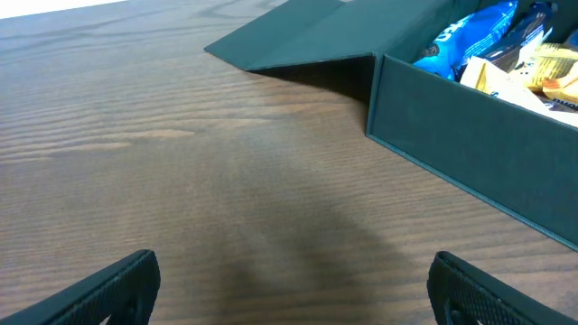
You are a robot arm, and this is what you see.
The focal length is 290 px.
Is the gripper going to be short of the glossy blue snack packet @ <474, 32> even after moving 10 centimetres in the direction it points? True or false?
True
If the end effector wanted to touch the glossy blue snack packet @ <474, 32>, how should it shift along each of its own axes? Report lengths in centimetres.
Right 16.8 centimetres, up 6.3 centimetres and forward 22.1 centimetres
